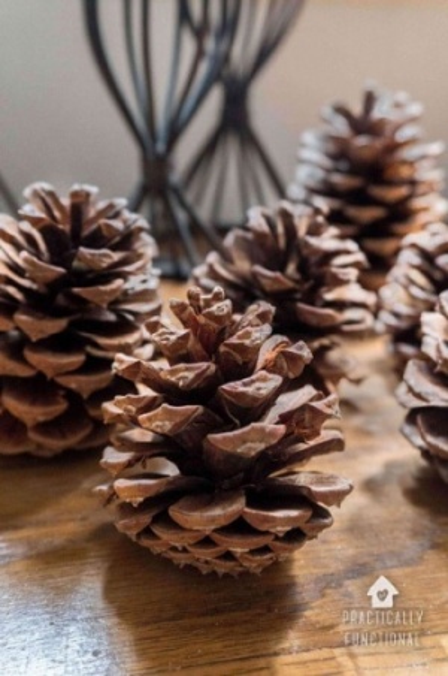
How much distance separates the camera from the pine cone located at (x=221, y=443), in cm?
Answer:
Around 29.8 cm.
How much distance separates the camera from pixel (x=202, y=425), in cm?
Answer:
Around 31.6 cm.
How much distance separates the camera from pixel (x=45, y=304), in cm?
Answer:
Around 35.8 cm.
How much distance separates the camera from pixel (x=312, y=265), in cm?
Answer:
Around 38.7 cm.
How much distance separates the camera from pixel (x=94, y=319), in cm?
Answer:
Around 36.0 cm.
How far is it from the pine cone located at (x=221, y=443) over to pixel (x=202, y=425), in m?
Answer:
Around 0.019 m.
